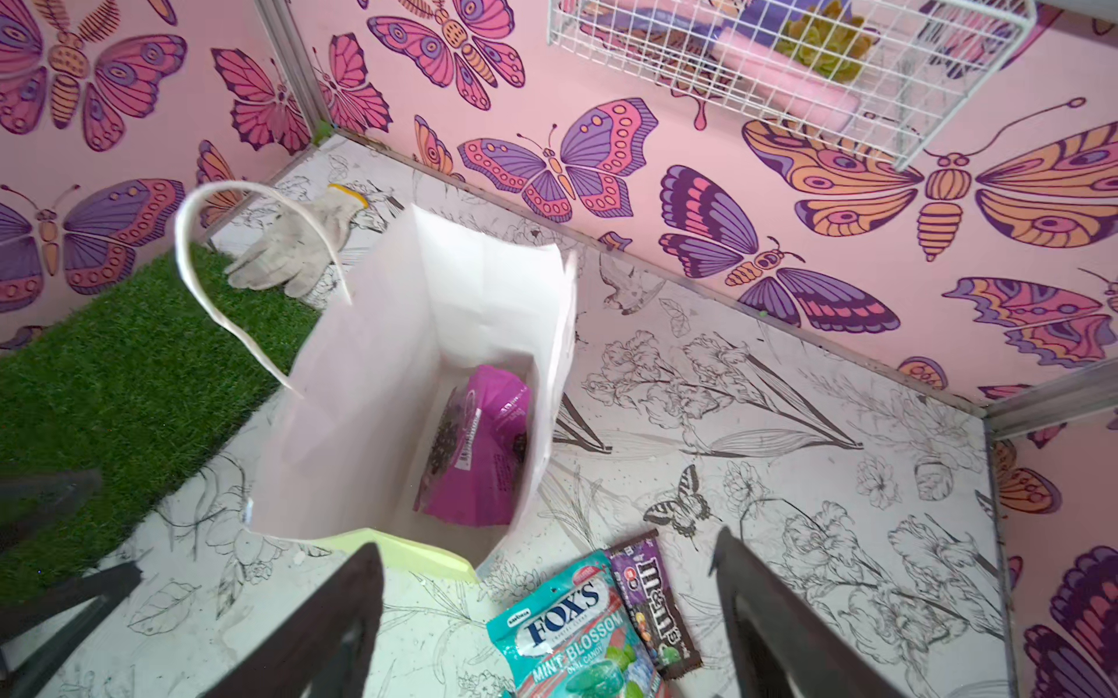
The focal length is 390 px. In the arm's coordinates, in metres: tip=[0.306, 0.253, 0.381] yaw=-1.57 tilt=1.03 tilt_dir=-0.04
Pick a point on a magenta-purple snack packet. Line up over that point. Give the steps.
Magenta-purple snack packet: at (484, 453)
Going straight down, the gripper lands at: (529, 597)
Offset right in the picture ≈ -0.043 m
Offset up in the picture ≈ 0.095 m
Picture right, in the arm's axes = (cos(yaw), sin(yaw)) = (cos(-1.57), sin(-1.57)) = (0.001, -1.000)
Picture up, in the arm's axes = (-sin(yaw), cos(yaw)) = (1.000, 0.001)
Move = offset right × picture right + offset up × picture up = -0.043 × (0.001, -1.000) + 0.095 × (1.000, 0.001) = (0.095, 0.043) m
New position = tip + move = (0.306, 0.253) + (0.095, 0.043) = (0.401, 0.296) m
Distance to move = √(0.095² + 0.043²) = 0.104 m
Already lined up (within 0.02 m)? 0.104 ≥ 0.02, so no
